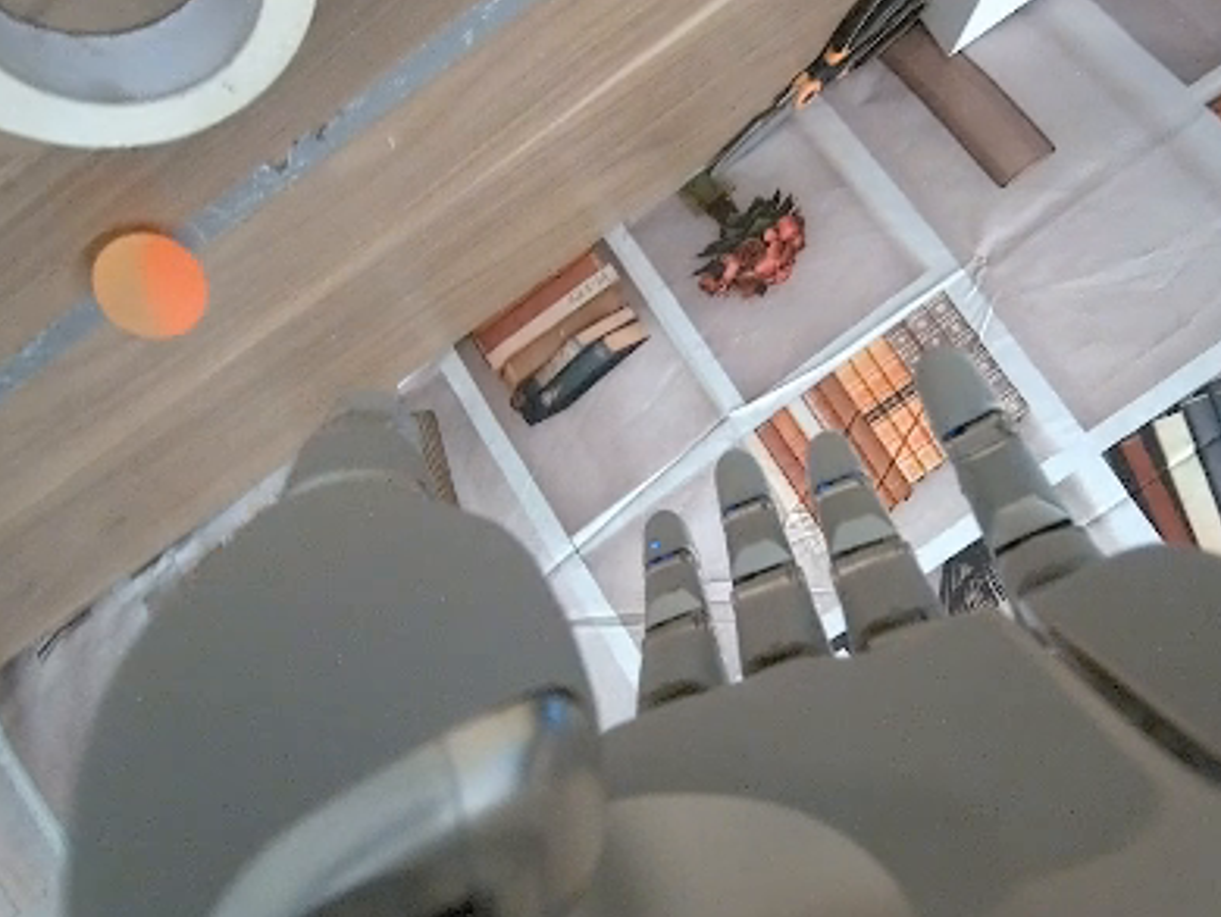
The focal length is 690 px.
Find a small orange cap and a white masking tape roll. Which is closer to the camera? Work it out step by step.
Small orange cap: at (151, 283), depth ≈ 31.7 cm
White masking tape roll: at (108, 89), depth ≈ 22.9 cm
Compare the depths: 22.9 < 31.7
Closer: white masking tape roll
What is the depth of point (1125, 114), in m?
0.503
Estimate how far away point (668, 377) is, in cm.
54.4
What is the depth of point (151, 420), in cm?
41.9
